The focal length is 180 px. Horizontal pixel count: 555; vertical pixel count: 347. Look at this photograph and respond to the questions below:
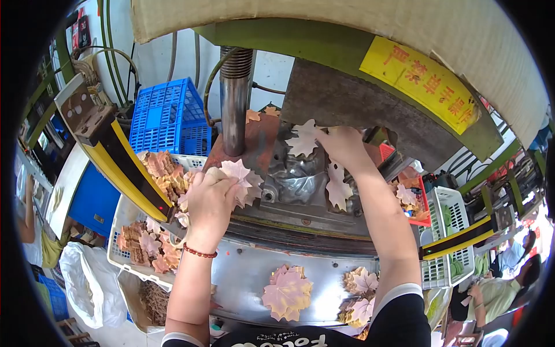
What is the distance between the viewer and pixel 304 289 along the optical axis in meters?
0.314

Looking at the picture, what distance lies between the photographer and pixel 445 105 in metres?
0.087

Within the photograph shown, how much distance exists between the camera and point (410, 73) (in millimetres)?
79

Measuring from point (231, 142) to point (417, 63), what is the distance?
1.153ft

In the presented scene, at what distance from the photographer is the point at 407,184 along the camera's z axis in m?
0.547

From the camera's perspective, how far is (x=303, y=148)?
0.372 meters

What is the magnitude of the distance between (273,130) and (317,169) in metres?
0.185

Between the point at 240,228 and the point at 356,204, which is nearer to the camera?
the point at 356,204

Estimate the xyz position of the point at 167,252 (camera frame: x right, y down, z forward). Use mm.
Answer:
(-385, 240, 438)

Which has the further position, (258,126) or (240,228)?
(258,126)

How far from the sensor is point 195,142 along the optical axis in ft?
3.701

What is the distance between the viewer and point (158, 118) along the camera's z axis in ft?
1.932

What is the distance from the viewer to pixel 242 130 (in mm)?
347

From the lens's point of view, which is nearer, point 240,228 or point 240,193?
point 240,193

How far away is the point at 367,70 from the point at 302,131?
1.019 ft

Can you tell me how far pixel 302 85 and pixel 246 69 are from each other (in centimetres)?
15.7

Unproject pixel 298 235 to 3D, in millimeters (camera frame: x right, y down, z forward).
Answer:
(25, 131, 387)

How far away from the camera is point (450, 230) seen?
63.9 centimetres

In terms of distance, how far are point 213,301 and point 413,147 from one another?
0.466 metres

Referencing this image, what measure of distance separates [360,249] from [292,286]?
8.21 inches

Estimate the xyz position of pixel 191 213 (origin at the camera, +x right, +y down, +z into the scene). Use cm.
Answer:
(-15.2, 5.6, 24.9)
